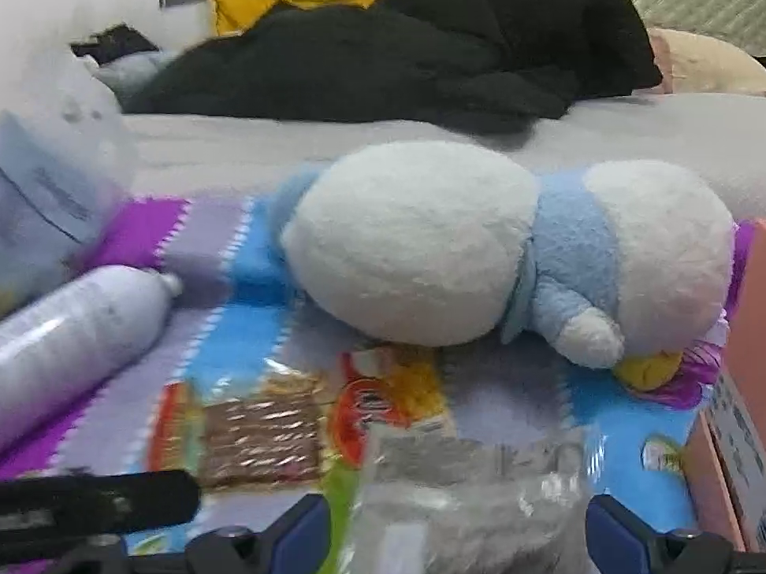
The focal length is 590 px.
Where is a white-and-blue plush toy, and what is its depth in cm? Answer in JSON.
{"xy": [420, 242], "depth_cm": 24.9}
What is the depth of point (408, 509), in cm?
20.0
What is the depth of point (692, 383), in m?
0.29
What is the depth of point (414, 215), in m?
0.25
